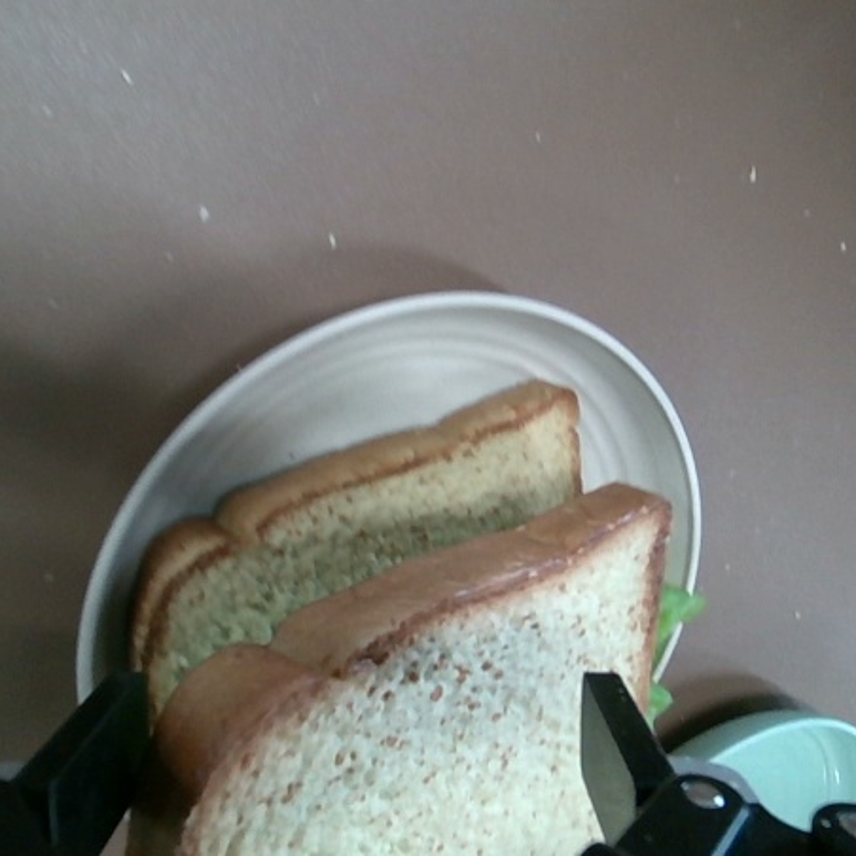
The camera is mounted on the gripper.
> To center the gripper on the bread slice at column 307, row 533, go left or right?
left
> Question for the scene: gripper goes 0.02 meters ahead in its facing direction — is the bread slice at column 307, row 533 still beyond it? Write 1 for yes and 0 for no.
1
